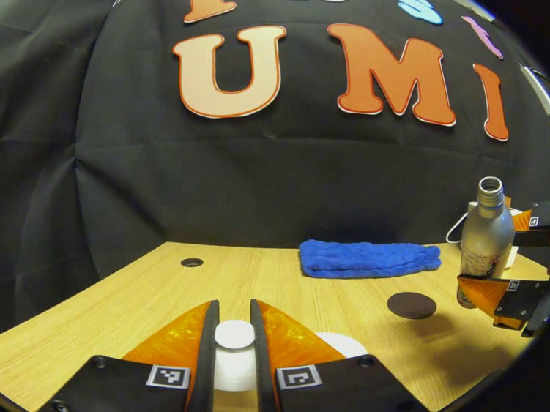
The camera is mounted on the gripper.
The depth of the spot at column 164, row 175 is 604 mm.
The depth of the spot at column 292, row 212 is 626 mm.
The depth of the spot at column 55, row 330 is 170 mm.
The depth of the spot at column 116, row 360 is 54 mm.
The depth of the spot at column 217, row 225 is 653 mm.
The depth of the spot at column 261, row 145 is 578 mm.
